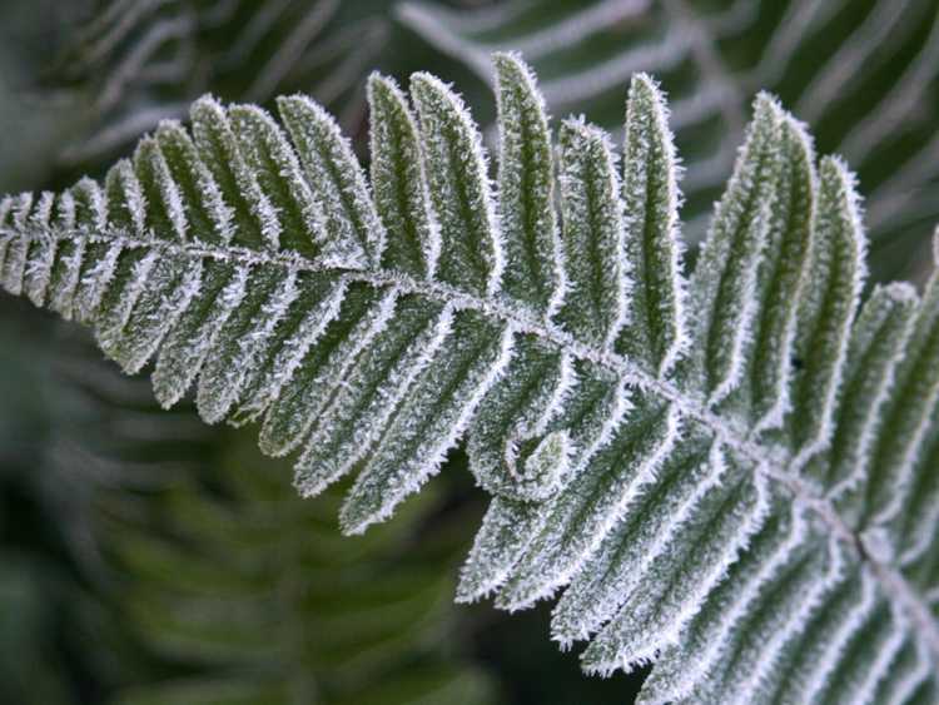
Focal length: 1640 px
the pointed leaflet at (781, 281) size along longest axis: 3 cm.
the pointed leaflet at (781, 281) depth estimate: 18 cm.
